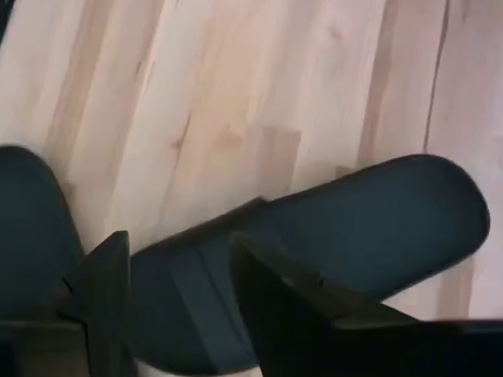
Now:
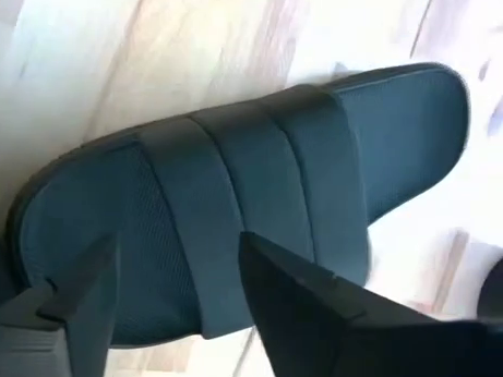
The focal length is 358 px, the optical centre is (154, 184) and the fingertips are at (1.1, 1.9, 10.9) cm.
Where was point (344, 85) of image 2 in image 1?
[333, 184]
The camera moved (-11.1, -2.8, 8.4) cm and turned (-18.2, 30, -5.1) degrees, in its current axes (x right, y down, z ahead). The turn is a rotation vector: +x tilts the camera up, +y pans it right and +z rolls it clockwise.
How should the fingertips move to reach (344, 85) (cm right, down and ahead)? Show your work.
In image 1: (333, 184)
Lens distortion: small
Corrected for the turn = (333, 184) rotated by (18.2, -30, 5.1) degrees = (139, 77)
Shift in x = 139 - 344 = -205 px
Pixels from centre = 139 - 154 = -15 px
Depth = (focal length · move right - pixels from centre · move ahead) / shift = (358 · (-11.1) - (-15) · 8.4) / (-205) = (-3973.8 - (-126)) / (-205) = -3847.8 / (-205) = 18.8 cm
Right of the camera = (x - centre x) · depth / focal length = (344 - 154) · 18.8 / 358 = 10.0 cm
Down from the camera = (y - centre y) · depth / focal length = (85 - 184) · 18.8 / 358 = -5.2 cm
Offset = (right, down, depth) - fingertips = (10.0, -5.2, 18.8) - (1.1, 1.9, 10.9) = (8.9, -7.1, 7.9) cm
If I closed now, would that point be between the fingertips? no
